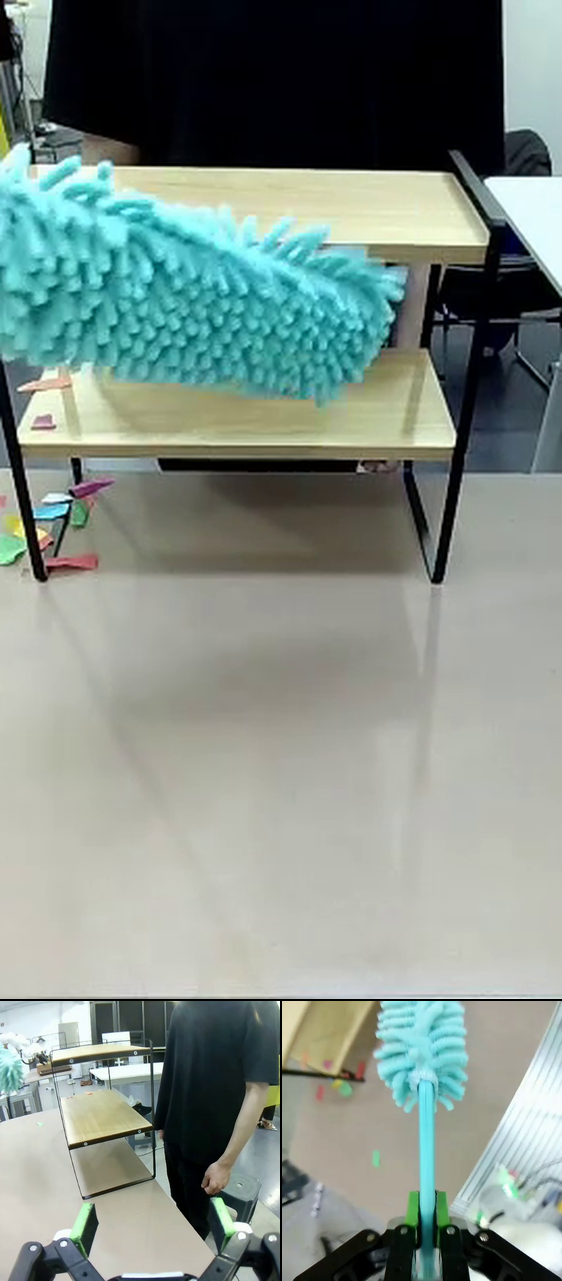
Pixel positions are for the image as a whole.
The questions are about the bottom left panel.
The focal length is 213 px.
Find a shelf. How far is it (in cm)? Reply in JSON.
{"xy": [103, 1118], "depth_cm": 56.1}
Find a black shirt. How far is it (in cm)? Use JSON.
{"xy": [215, 1074], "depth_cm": 53.3}
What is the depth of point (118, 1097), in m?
0.71
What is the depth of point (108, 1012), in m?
6.52
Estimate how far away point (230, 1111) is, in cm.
56.2
